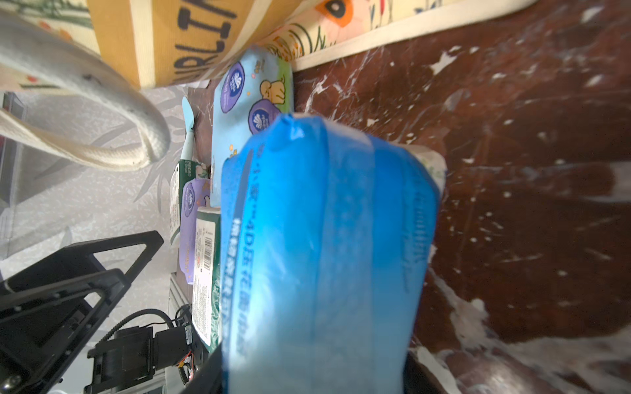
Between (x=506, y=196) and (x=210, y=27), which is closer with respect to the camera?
(x=506, y=196)

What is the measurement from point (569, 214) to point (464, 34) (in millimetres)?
94

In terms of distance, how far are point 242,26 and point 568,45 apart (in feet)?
0.498

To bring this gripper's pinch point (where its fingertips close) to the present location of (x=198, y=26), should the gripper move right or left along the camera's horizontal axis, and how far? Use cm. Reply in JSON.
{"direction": "left", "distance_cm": 6.1}

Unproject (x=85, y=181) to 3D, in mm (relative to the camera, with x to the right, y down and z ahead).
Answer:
(-597, -42, 594)

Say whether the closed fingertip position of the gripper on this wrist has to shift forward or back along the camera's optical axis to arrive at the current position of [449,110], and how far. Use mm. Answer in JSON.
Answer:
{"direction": "forward", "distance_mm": 25}

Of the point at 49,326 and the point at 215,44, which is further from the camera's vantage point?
the point at 49,326

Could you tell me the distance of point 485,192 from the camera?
0.350 ft

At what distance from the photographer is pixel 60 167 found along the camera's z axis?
565mm

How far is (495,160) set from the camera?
10.4cm

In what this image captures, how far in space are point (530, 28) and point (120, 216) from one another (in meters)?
0.849

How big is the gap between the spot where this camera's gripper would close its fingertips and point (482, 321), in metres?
0.083

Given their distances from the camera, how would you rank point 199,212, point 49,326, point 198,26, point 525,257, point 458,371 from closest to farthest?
point 458,371 → point 525,257 → point 198,26 → point 49,326 → point 199,212

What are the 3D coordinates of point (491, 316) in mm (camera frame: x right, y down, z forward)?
(85, 51, 102)

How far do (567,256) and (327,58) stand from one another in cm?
19.3

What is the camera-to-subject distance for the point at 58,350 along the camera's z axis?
150 millimetres

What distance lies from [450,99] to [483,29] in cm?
3.2

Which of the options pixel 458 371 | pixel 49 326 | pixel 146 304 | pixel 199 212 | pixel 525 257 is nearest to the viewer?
pixel 458 371

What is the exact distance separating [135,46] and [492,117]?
0.191 m

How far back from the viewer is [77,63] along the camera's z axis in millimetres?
82

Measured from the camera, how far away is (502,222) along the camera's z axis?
10.1 centimetres

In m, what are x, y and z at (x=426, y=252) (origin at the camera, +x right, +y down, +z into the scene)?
(0.034, 0.015, 0.064)

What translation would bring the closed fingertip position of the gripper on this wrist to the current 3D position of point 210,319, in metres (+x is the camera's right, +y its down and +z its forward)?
(-0.101, 0.066, 0.134)

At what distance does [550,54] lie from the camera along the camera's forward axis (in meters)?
0.093

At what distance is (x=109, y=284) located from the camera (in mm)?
157

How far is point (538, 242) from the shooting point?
0.302 feet

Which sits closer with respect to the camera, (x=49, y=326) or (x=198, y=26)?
(x=198, y=26)
